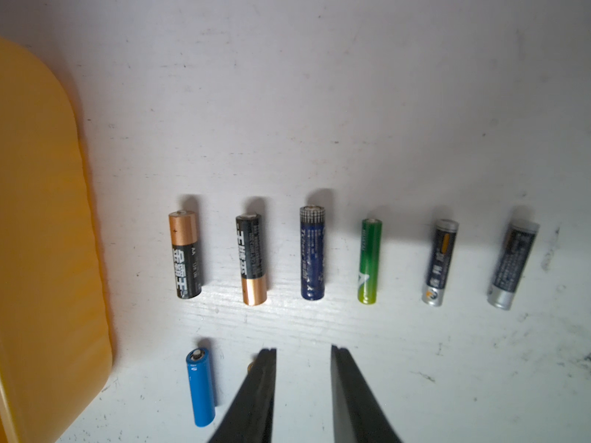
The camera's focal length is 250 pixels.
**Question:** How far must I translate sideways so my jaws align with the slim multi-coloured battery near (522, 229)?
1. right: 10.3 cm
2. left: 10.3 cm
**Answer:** 1

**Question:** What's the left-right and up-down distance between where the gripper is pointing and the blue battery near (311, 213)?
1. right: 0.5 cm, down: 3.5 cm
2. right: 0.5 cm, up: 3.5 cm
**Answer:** 2

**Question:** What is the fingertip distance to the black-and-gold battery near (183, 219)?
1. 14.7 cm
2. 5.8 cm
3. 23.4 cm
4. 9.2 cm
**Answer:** 4

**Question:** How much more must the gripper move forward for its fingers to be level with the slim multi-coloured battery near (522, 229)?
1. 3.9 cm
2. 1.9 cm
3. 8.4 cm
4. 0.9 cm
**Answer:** 1

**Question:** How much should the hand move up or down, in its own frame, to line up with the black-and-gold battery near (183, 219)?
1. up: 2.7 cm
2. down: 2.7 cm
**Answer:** 1

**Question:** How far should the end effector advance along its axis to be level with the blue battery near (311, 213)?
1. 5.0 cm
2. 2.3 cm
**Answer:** 1

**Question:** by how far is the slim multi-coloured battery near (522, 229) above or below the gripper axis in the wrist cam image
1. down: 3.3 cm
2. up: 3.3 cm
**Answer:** 2

